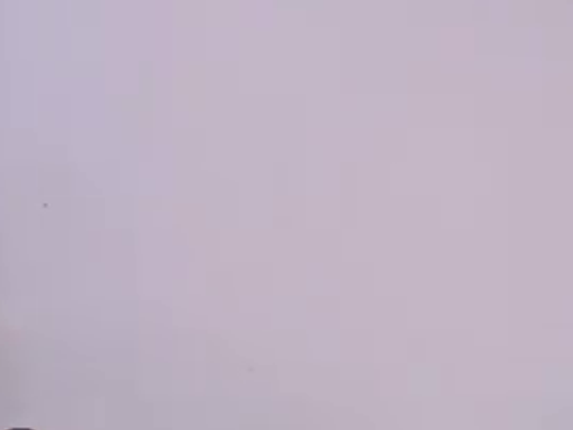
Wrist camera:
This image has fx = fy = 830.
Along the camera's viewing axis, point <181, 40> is 31.5 cm out.
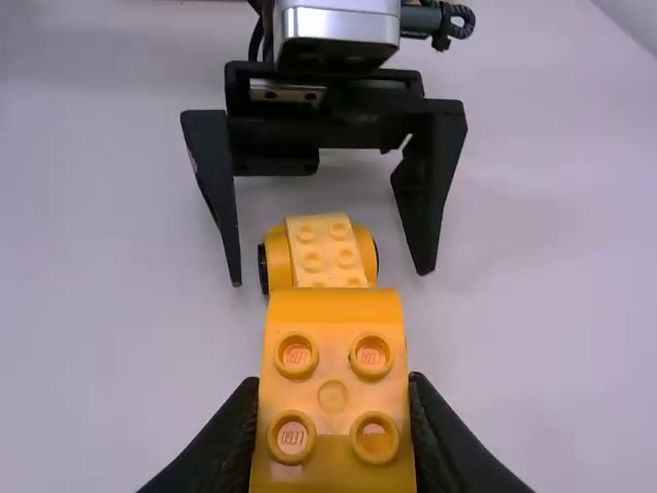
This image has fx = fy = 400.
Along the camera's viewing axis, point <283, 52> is 15.4 cm out.
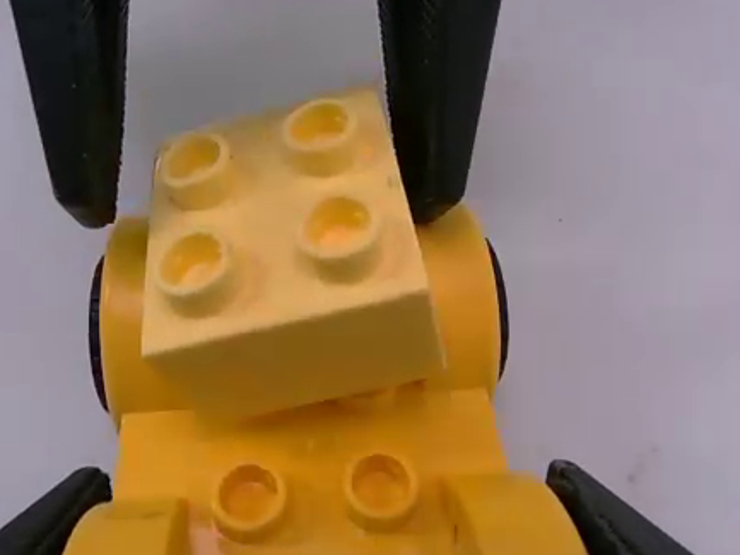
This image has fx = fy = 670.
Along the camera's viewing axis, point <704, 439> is 11.6 cm out.
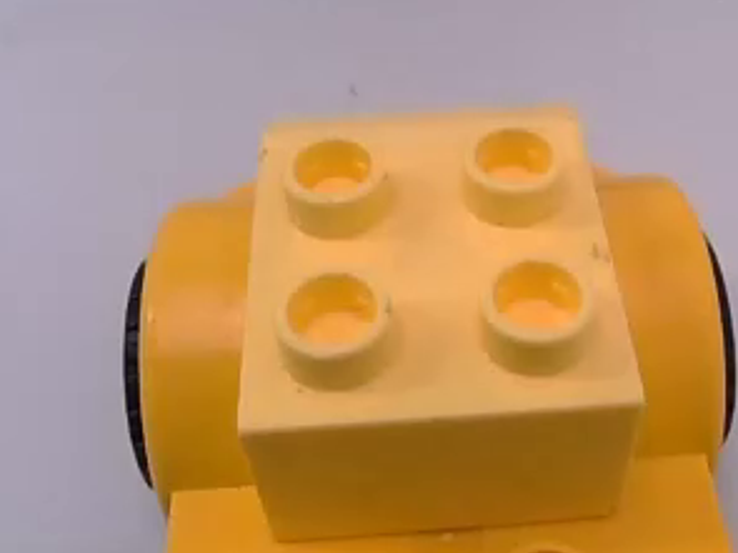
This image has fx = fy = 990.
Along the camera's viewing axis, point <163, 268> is 9.8 cm out.
